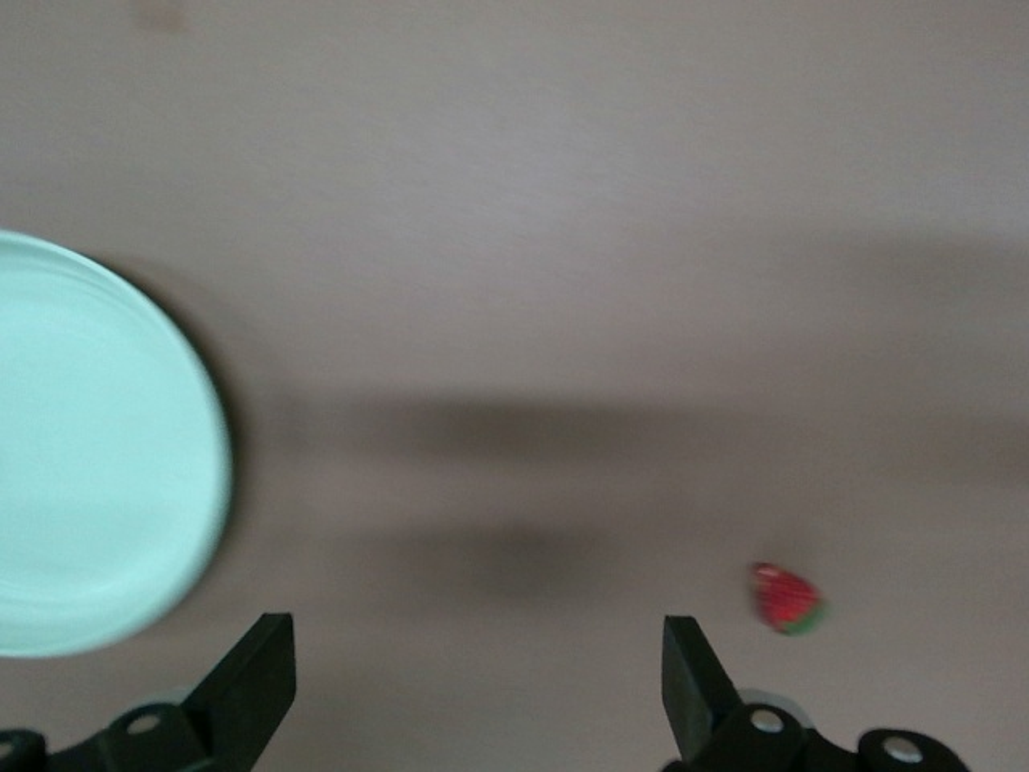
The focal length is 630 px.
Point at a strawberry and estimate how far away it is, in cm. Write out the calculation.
Location: (788, 599)
Edges: (747, 576), (817, 622)
Span in the image = sqrt((817 - 747)^2 + (622 - 576)^2) = 84 px
Actual span ≈ 4.1 cm
Depth = focal length * actual span / span in the image = 630 * 4.1 / 84 = 30.8 cm
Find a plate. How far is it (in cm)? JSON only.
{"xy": [81, 452], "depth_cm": 30.4}
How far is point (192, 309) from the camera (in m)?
0.298
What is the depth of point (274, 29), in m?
0.280
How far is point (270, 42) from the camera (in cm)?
28.1
